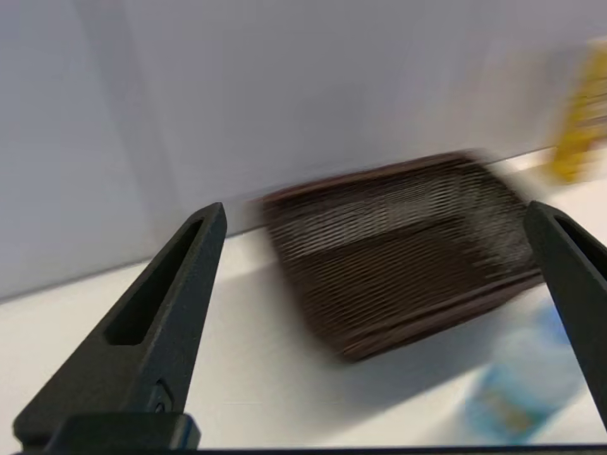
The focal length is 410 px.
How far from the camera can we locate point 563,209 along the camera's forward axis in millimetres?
581

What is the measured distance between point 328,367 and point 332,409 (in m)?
0.043

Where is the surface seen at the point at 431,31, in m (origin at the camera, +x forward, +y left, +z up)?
(0.465, -0.150, 0.230)

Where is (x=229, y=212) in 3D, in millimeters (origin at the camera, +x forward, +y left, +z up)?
(519, 89, 19)

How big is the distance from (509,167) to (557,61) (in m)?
0.176

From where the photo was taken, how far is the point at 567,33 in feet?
1.808

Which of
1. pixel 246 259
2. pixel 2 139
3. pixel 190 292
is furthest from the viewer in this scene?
pixel 246 259

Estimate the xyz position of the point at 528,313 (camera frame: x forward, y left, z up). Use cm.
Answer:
(44.6, -26.3, -10.1)

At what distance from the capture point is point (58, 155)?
1.314ft

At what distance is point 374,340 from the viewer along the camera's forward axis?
35.7 cm

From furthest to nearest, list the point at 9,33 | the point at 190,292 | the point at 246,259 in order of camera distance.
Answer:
1. the point at 246,259
2. the point at 9,33
3. the point at 190,292

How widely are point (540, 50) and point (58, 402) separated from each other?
2.211 feet

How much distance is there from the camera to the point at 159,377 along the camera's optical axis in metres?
0.079

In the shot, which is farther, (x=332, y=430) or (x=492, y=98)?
(x=492, y=98)

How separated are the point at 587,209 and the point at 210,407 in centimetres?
59.0

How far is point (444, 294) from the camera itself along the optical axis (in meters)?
0.461

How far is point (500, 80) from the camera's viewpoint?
0.557m

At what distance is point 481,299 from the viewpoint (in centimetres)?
34.9

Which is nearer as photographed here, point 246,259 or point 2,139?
point 2,139

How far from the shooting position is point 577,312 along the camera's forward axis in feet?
0.293

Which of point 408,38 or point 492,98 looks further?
point 492,98

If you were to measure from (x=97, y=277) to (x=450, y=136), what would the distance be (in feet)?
1.652

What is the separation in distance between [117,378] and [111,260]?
1.531ft
